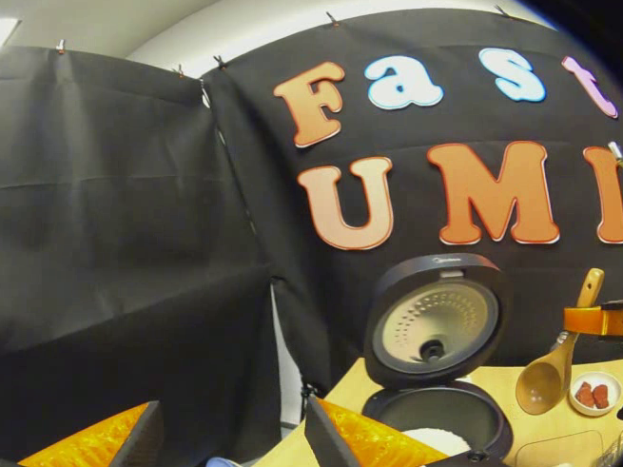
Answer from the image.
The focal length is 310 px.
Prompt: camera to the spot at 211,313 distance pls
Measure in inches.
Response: 34.0in.

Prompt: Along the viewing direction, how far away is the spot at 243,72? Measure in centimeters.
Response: 113.8cm.

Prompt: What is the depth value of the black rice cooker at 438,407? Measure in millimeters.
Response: 427mm.

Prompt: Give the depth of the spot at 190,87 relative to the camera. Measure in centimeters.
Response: 110.3cm.

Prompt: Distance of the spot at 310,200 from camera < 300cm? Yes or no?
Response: Yes.

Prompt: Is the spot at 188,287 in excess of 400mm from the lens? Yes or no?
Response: Yes.

